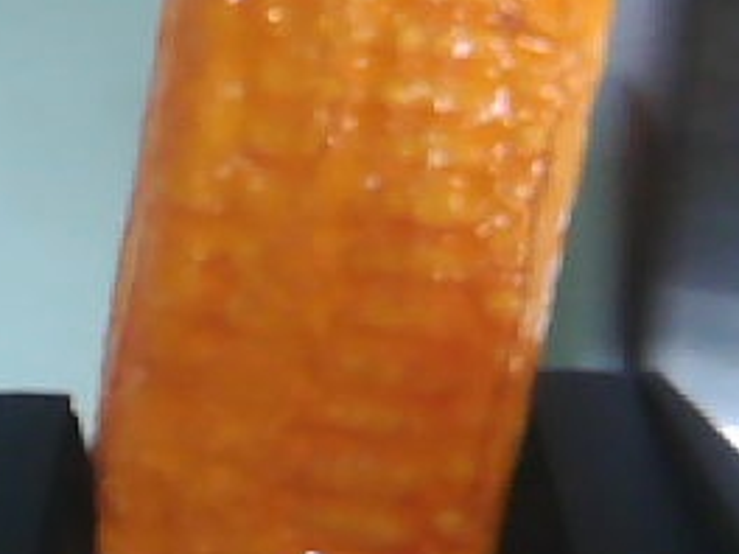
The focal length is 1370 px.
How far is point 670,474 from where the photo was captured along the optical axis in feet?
0.34

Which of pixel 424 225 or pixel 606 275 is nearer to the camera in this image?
pixel 424 225

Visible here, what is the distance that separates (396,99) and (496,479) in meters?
0.03

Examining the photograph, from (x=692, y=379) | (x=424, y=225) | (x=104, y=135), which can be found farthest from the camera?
(x=104, y=135)

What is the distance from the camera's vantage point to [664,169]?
8.14 inches

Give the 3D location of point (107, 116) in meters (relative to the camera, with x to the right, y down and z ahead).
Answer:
(-0.047, -0.029, 0.243)

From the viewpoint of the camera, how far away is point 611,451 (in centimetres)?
10.6

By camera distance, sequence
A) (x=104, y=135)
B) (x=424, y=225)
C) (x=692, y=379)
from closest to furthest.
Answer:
1. (x=424, y=225)
2. (x=692, y=379)
3. (x=104, y=135)

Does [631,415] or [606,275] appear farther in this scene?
[606,275]

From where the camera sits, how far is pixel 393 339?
99 millimetres

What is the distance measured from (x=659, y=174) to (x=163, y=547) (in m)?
0.12

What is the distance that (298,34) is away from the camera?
95 millimetres

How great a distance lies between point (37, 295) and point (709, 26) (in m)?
0.12

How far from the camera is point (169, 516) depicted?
4.03 inches

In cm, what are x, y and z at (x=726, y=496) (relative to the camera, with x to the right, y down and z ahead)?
(2.3, 1.4, 9.6)

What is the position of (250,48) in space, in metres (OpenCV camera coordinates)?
(-0.008, -0.016, 0.096)

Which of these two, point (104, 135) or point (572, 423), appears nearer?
point (572, 423)

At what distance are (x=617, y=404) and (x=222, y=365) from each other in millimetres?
32

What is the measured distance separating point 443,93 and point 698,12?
4.63 inches

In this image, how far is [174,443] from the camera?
0.333 ft

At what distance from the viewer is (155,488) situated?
0.336 feet

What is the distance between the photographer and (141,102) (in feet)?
0.80
